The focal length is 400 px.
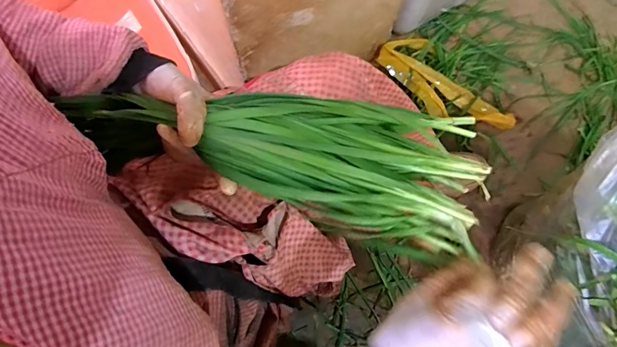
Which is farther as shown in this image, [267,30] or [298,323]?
[298,323]

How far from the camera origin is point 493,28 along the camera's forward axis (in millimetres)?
960

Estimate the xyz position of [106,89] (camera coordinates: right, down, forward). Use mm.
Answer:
(-178, -74, 352)

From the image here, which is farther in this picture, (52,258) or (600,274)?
(600,274)

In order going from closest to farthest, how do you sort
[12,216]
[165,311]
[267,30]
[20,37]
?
1. [12,216]
2. [165,311]
3. [20,37]
4. [267,30]

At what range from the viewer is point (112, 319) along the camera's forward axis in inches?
9.22

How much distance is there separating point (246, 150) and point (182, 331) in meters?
0.148

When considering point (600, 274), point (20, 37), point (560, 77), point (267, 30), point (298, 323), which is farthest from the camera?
point (560, 77)

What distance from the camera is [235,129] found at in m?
0.344

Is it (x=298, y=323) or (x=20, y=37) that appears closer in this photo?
(x=20, y=37)

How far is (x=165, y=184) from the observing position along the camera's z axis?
1.345ft

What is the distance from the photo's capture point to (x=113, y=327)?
233 millimetres

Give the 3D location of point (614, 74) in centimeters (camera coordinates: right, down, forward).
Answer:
(69.7, -22.6, 91.1)

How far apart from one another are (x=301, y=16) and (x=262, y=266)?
37.6cm

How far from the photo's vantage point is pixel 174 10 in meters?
0.835

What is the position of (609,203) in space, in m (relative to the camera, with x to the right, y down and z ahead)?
(0.288, 0.029, 0.382)

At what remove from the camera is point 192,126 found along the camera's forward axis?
34.4 cm

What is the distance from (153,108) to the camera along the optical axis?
34.9 centimetres

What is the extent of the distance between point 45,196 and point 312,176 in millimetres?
186

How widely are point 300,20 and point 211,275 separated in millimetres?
402

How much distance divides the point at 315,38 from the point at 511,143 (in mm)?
521

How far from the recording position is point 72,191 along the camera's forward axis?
264mm

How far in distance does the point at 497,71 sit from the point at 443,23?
0.173 meters
